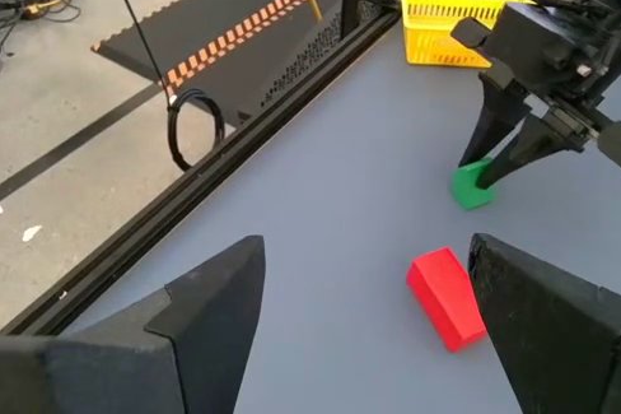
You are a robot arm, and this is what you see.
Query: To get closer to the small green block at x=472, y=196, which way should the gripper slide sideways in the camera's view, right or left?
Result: Right.
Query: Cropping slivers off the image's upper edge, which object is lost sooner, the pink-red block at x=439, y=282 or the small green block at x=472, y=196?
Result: The small green block.
